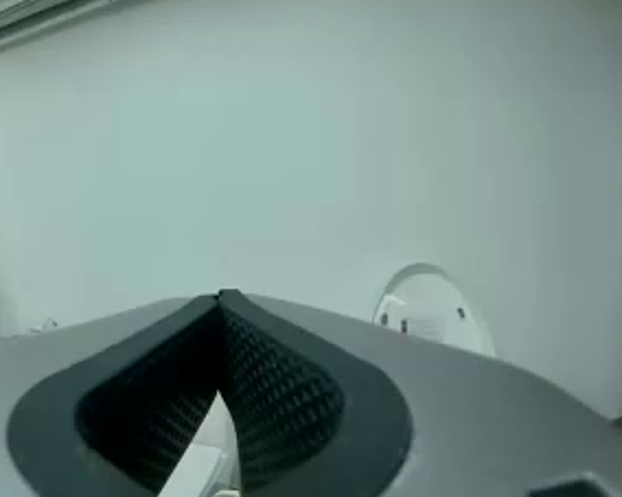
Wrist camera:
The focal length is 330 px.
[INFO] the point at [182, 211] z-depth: 1.31 m.
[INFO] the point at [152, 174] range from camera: 1.31 m.
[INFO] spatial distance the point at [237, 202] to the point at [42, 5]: 1.79 m.
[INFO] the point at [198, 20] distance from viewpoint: 1.29 m.
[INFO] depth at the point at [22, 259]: 1.34 m.
